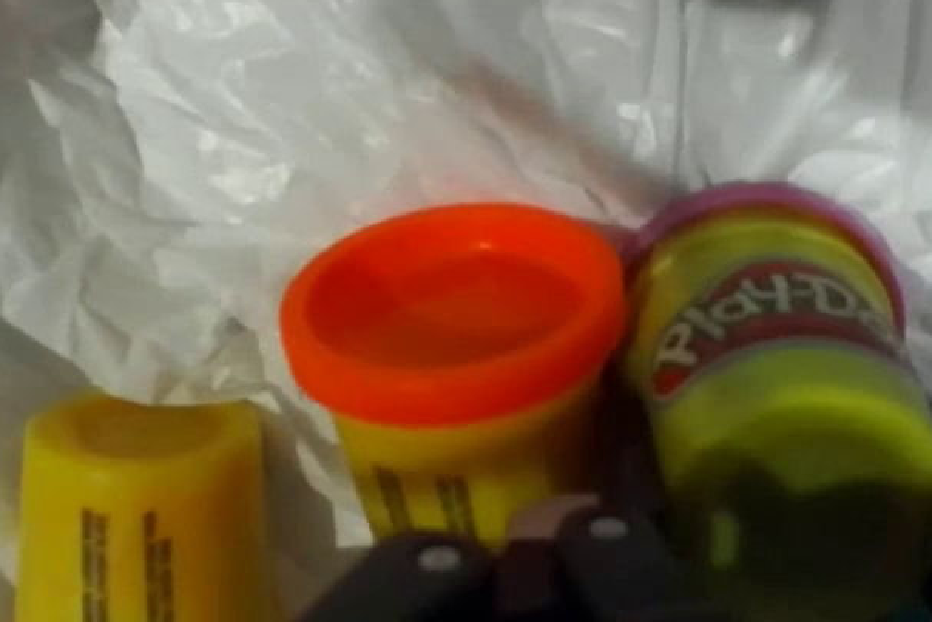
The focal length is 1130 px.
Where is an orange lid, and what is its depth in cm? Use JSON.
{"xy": [455, 344], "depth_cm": 16.3}
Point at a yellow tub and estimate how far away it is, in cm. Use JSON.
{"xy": [141, 536], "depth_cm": 17.9}
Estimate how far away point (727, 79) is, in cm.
17.5
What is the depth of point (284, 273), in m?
0.19
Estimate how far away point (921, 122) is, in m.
0.17
